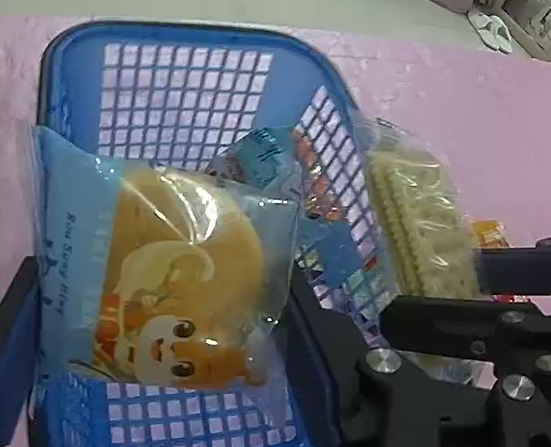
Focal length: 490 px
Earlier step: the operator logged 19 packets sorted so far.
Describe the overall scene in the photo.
A black gripper is over a plastic basket with mesh-like sides, and a clear and light blue packet with a cartoon face is in front of it. Other wrapped snacks are nearby, including a packet of pale green, cracker-like pieces on the right. A pair of light-coloured footwear can be seen on the floor in the background.

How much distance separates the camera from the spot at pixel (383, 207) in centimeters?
16.6 centimeters

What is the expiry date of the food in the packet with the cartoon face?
I can't tell the expiry date from this photo.

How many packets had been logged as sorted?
19 packets

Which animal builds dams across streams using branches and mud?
The beaver

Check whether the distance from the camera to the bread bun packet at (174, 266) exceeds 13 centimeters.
no

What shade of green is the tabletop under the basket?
It isn't green; it's pink.

